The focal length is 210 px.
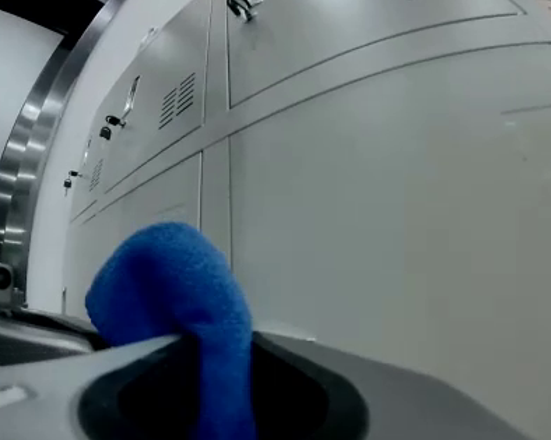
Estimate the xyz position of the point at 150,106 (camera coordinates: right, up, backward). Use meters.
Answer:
(-0.185, 0.181, -0.268)

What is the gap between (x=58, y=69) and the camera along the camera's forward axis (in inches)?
19.86

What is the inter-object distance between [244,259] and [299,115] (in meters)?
0.106

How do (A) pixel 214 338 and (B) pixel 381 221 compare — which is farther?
(B) pixel 381 221

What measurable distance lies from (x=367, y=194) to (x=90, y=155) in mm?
639

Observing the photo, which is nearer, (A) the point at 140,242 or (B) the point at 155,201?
(A) the point at 140,242

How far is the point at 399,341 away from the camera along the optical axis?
9.0 centimetres

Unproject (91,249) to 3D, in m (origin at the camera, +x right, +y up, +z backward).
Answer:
(-0.322, -0.052, -0.282)

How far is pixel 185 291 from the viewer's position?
0.288ft

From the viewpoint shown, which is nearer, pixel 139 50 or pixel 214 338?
pixel 214 338

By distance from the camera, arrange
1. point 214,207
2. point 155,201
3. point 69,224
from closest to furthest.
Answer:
point 214,207, point 155,201, point 69,224

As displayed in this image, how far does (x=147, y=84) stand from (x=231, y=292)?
0.410m

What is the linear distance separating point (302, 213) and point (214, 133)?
0.114m

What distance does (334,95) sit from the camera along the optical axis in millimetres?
132

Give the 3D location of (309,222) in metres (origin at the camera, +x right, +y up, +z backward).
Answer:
(0.020, -0.002, -0.124)

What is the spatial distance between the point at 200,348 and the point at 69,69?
1.043 meters

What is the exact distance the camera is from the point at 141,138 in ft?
0.842

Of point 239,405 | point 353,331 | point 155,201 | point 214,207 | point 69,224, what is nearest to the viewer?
point 239,405

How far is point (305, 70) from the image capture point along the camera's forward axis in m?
0.147

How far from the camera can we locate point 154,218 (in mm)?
197

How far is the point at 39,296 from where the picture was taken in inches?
13.38

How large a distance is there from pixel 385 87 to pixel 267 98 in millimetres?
86

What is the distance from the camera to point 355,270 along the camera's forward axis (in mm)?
108
